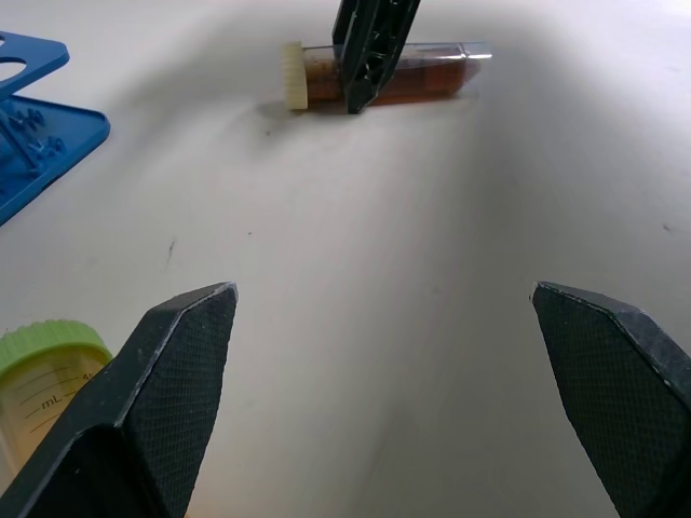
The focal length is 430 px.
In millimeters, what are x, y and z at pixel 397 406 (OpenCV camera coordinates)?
(16, 43, 126)

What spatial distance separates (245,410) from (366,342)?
0.141 feet

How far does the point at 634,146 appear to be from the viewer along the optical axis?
209mm

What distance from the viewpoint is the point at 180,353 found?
70 mm

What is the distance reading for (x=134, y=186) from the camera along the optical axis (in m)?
0.202

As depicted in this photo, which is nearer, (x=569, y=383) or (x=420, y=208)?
(x=569, y=383)

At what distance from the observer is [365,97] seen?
0.750 feet

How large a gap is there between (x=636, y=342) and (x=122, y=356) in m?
0.080

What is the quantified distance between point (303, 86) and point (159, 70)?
0.113m

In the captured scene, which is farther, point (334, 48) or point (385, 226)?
point (334, 48)

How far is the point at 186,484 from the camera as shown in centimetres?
6.9

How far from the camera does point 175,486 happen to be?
2.57 inches

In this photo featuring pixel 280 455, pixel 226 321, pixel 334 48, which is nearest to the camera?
pixel 226 321

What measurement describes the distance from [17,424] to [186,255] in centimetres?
7.8

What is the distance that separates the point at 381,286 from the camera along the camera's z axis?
15.6 centimetres

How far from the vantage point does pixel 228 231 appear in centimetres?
17.8

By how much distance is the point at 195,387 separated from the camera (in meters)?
0.076

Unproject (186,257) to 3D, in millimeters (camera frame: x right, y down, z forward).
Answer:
(-63, -1, 170)

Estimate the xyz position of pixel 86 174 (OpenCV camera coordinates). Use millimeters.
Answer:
(-128, -43, 210)

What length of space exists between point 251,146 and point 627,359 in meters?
0.192

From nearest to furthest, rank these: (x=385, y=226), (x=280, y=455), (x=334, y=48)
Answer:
(x=280, y=455), (x=385, y=226), (x=334, y=48)

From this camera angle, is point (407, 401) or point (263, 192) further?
point (263, 192)
